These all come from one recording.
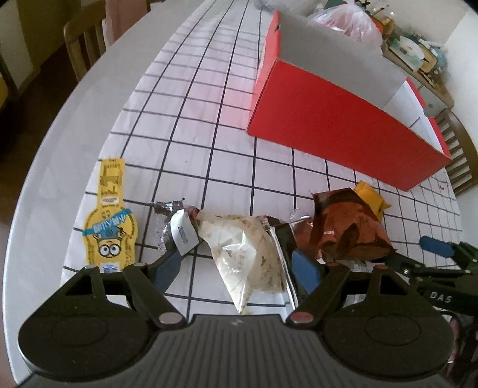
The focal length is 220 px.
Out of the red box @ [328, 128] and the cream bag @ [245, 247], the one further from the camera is the red box.
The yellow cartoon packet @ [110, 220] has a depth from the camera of 172 mm.
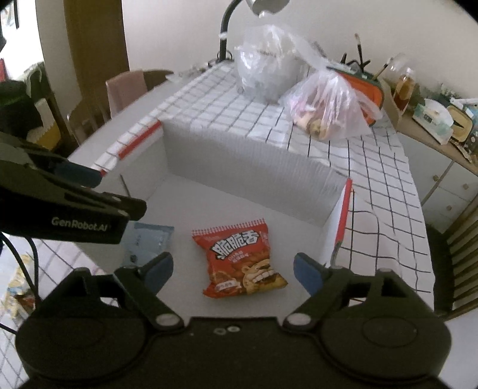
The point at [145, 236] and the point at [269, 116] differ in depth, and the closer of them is the point at [145, 236].
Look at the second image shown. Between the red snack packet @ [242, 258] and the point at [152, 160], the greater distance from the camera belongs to the point at [152, 160].
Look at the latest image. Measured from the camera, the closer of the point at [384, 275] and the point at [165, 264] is the point at [384, 275].
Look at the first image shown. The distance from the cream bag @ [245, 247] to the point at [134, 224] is 98 mm.
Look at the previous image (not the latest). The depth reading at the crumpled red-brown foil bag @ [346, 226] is 170 mm.
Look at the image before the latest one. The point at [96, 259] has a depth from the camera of 155 mm.
